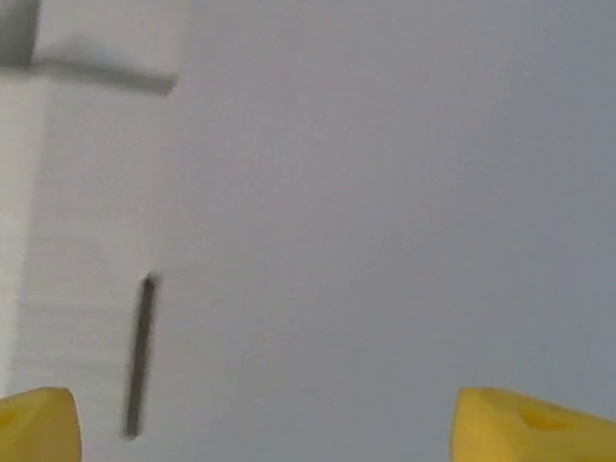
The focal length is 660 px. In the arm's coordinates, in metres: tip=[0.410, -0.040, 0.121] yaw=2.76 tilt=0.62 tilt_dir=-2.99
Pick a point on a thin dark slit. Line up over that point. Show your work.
Thin dark slit: at (148, 290)
Spot straight below the gripper: (64, 253)
Gap right in the image ~ 0.024 m
Gap up in the image ~ -0.014 m
Image right, in the arm's axes = (cos(yaw), sin(yaw)) = (cos(2.76), sin(2.76)) = (-0.928, 0.372)
Image up, in the arm's axes = (-sin(yaw), cos(yaw)) = (-0.372, -0.928)
Move = gap right * image right + gap up * image up = 0.024 * (-0.928, 0.372) + (-0.014) * (-0.372, -0.928) = (-0.017, 0.022) m
Goal = tip + move = (0.410, -0.040) + (-0.017, 0.022) = (0.393, -0.018) m
Length of the move = sqrt((-0.017)**2 + 0.022**2) = 0.028 m
Lined up to begin with (within 0.02 m)? 0.028 >= 0.02, so no
